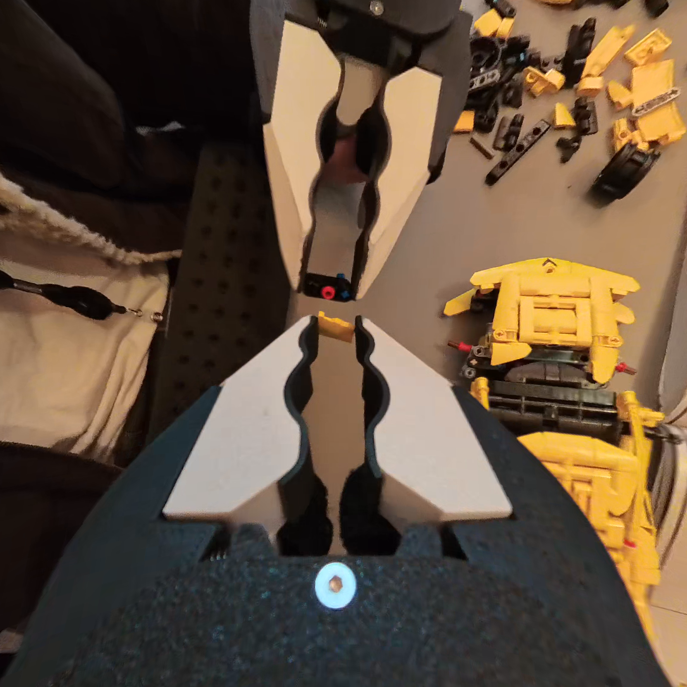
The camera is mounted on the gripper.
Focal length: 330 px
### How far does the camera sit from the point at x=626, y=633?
1.8 inches

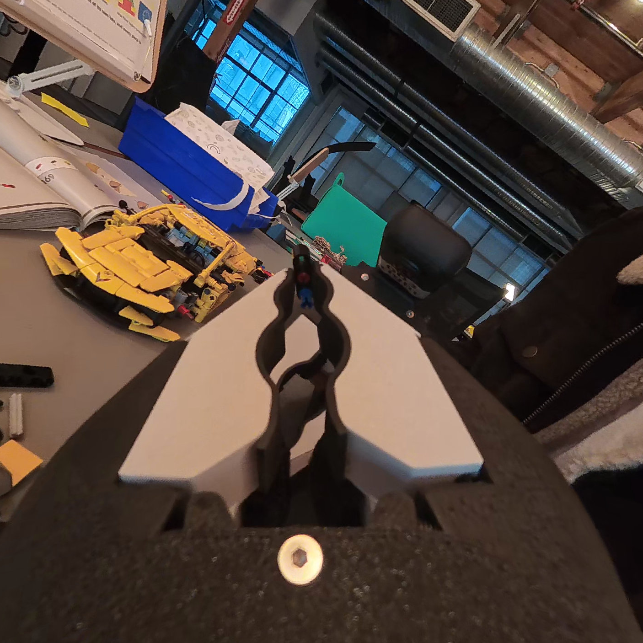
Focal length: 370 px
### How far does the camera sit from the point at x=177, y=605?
1.8 inches

